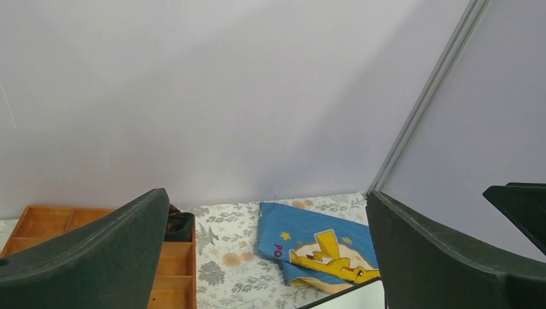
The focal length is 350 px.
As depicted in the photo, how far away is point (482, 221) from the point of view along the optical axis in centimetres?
84.9

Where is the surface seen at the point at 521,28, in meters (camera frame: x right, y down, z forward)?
(0.553, -0.282, 0.767)

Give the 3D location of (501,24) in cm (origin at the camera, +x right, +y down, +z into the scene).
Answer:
(53.3, -30.3, 80.4)

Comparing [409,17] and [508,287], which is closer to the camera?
[508,287]

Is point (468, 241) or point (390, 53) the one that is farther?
point (390, 53)

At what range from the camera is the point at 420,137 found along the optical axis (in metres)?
1.010

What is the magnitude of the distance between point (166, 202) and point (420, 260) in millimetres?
101

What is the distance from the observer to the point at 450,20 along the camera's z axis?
857 mm

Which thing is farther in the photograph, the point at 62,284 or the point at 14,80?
the point at 14,80

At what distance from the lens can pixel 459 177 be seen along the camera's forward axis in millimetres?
906

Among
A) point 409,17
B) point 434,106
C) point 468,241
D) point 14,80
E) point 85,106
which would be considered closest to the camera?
point 468,241

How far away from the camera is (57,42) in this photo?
1.862ft

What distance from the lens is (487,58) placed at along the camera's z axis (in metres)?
0.833

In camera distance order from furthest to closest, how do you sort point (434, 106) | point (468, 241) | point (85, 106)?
point (434, 106) → point (85, 106) → point (468, 241)

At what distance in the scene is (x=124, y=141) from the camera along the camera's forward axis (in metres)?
0.723

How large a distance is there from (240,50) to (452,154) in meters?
0.621

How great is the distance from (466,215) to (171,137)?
0.753 m

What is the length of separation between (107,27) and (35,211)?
0.413 meters

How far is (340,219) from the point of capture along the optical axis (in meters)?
0.996

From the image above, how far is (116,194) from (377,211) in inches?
30.46

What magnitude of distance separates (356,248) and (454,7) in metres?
0.646

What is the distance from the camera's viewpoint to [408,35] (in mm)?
836

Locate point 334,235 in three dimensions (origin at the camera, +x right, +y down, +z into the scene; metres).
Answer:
(0.166, 0.216, 0.935)
